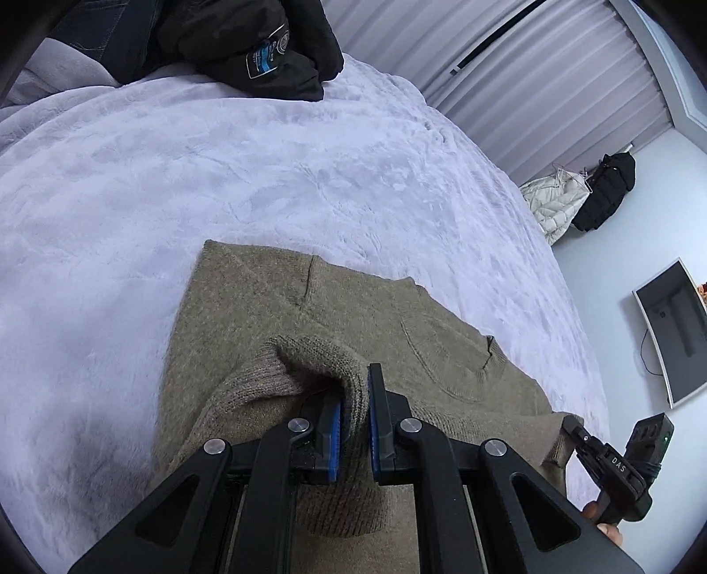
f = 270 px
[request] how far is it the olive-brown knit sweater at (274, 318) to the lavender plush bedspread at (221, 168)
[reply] 15 centimetres
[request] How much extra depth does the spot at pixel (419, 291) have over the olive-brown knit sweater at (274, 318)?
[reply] 10 centimetres
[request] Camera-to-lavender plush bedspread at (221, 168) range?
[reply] 20 centimetres
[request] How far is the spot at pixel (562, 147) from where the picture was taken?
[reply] 125 centimetres
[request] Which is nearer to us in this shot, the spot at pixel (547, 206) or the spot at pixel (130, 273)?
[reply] the spot at pixel (130, 273)
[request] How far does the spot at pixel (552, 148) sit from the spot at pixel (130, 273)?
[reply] 215 centimetres
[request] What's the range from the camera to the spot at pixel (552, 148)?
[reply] 128 centimetres
